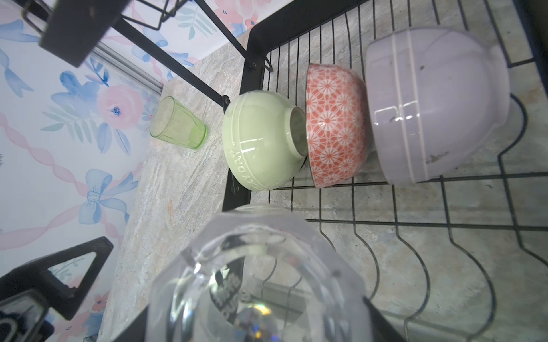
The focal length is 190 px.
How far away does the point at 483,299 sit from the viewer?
151mm

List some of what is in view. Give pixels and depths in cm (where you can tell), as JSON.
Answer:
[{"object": "lavender bowl", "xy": [436, 100], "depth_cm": 11.0}, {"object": "pink-patterned bowl", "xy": [334, 124], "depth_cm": 14.4}, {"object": "pale green bowl", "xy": [260, 142], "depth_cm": 18.5}, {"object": "clear glass", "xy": [257, 281]}]

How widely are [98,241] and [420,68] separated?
0.288m

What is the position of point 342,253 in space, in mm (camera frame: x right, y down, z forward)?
(94, 86, 214)

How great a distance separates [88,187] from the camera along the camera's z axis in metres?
0.525

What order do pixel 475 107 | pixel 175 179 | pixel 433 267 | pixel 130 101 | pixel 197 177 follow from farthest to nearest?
pixel 130 101 > pixel 175 179 > pixel 197 177 > pixel 433 267 > pixel 475 107

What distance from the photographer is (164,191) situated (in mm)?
464

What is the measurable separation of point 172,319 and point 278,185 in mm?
165

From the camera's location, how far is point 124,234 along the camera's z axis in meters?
0.519

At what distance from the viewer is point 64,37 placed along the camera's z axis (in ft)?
0.325

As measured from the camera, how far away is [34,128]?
0.454 meters

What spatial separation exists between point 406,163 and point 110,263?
716 millimetres

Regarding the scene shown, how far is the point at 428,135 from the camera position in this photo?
116 mm

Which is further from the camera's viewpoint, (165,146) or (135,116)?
(135,116)

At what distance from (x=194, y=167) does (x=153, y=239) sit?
0.181 m

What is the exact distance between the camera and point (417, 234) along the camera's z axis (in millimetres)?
182

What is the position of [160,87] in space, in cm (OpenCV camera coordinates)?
(-35.7, -28.6, 69.9)

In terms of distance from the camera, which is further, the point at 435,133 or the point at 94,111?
the point at 94,111
